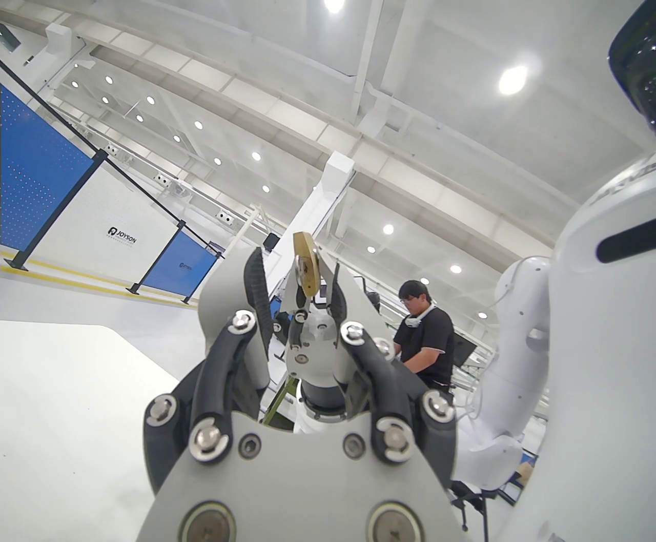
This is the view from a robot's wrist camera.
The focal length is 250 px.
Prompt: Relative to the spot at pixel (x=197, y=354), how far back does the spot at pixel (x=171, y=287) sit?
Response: ~123 cm.

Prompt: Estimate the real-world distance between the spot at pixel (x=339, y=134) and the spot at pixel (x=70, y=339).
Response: ~447 cm.

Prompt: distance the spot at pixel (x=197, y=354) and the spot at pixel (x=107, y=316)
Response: ~92 cm.

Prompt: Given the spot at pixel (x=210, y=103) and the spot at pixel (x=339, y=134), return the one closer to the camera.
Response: The spot at pixel (x=339, y=134).

